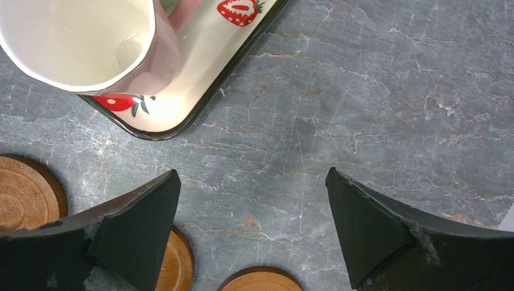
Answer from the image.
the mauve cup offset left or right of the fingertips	Left 4.9 inches.
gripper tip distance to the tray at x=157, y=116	5.9 inches.
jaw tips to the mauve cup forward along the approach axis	4.2 inches.
